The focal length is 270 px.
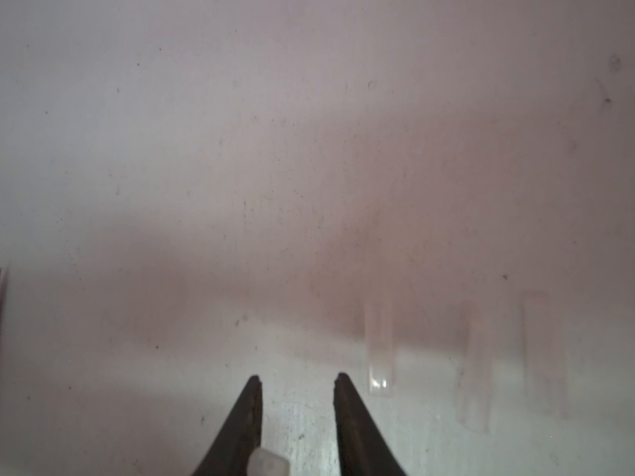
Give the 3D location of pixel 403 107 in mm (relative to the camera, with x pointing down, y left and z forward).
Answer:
(-62, -43, 139)

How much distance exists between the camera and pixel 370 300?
0.450 feet

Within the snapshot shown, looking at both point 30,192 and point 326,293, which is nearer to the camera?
point 326,293

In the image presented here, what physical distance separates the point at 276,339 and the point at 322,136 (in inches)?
4.16

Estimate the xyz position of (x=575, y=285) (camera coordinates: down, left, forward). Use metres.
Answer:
(0.019, -0.112, 0.124)

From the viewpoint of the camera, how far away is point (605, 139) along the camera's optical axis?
125mm

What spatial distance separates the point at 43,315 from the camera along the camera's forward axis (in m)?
0.169

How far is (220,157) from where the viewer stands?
154mm

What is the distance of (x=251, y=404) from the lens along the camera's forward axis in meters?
0.075

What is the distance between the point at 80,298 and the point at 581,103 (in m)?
0.291

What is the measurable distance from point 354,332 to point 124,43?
0.223 metres

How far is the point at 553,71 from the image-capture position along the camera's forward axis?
0.130 m

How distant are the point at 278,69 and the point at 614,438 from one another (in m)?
0.224

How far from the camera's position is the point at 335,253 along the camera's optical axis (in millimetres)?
141

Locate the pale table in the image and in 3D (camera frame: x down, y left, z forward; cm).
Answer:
(303,124), at (-5.9, 0.8, 14.7)

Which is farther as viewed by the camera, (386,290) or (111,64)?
(111,64)

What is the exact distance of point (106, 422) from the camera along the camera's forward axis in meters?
0.158
